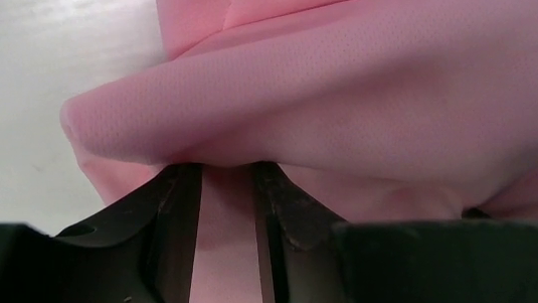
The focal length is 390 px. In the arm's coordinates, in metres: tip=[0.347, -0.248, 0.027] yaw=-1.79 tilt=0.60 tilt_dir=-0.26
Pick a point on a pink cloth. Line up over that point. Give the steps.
Pink cloth: pixel (361, 15)
Spot straight below the gripper: (226, 155)
Gap right in the picture ~ 0.044 m
Gap up in the picture ~ 0.051 m
Picture right, in the arm's axes = (cos(yaw), sin(yaw)) = (cos(-1.79), sin(-1.79)) = (-0.217, -0.976)
Picture up, in the arm's axes = (-sin(yaw), cos(yaw)) = (0.976, -0.217)
Move = gap right * picture right + gap up * picture up = 0.044 * (-0.217, -0.976) + 0.051 * (0.976, -0.217) = (0.040, -0.054) m
New position = tip + move = (0.347, -0.248) + (0.040, -0.054) = (0.387, -0.302) m
Length of the move = sqrt(0.040**2 + (-0.054)**2) = 0.067 m
Lined up already (within 0.02 m)? 0.067 >= 0.02, so no
